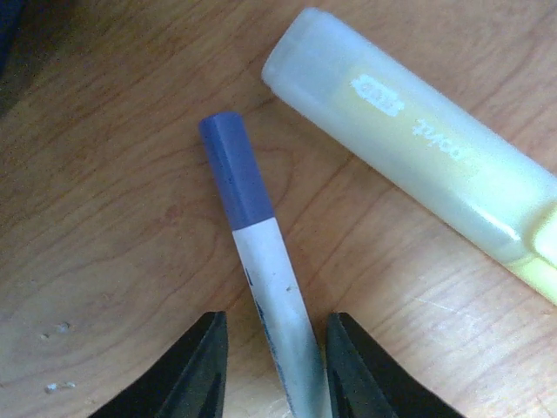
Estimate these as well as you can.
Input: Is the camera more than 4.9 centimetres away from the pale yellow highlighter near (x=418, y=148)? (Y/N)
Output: Y
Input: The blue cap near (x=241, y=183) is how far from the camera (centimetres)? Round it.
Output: 9
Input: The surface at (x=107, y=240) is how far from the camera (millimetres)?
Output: 103
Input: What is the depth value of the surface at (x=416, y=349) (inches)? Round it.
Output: 4
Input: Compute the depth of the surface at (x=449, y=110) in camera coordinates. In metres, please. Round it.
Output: 0.08
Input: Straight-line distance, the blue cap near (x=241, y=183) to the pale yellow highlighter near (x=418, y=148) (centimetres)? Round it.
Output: 4
